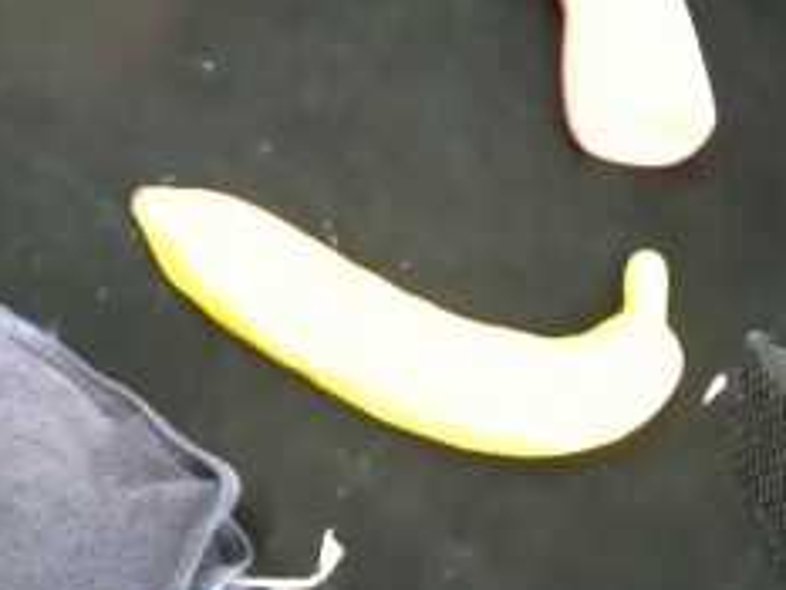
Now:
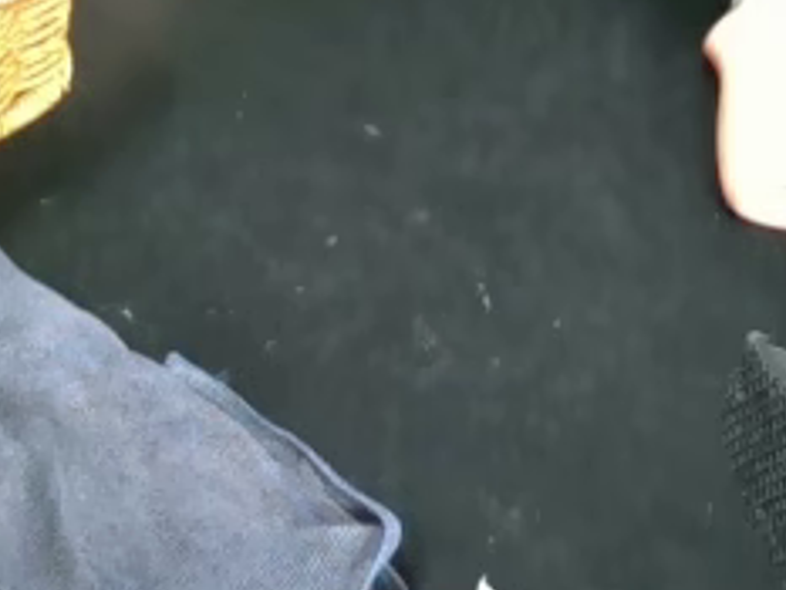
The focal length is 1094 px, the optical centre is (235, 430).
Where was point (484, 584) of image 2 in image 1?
[329, 538]
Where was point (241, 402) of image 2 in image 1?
[70, 355]
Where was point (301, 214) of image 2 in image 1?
[136, 153]
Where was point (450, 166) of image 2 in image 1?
[292, 102]
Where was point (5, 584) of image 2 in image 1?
out of view
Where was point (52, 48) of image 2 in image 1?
out of view
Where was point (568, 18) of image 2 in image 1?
out of view
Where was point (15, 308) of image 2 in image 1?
out of view
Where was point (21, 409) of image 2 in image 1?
out of view
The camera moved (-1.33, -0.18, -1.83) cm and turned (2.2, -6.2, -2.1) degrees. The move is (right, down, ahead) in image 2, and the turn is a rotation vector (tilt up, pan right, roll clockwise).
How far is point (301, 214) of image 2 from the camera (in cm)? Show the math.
Match in image 1: (136, 153)
Lens distortion: small
Without the rotation = (136, 153) rotated by (-2.2, 6.2, 2.1) degrees = (264, 197)
Parallax in x = 264 - 301 = -37 px
Pixels from centre = 264 - 235 = 29 px
Depth = (focal length · move right - pixels from centre · move ahead) / parallax = (1094 · (-1.33) - 29 · (-1.83)) / (-37) = (-1455.02 - (-53.07)) / (-37) = -1401.95 / (-37) = 37.9 cm
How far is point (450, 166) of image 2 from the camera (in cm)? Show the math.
Match in image 1: (292, 102)
Lens distortion: small
Without the rotation = (292, 102) rotated by (-2.2, 6.2, 2.1) degrees = (422, 148)
Parallax in x = 422 - 450 = -28 px
Pixels from centre = 422 - 235 = 187 px
Depth = (focal length · move right - pixels from centre · move ahead) / parallax = (1094 · (-1.33) - 187 · (-1.83)) / (-28) = (-1455.02 - (-342.21)) / (-28) = -1112.81 / (-28) = 39.7 cm
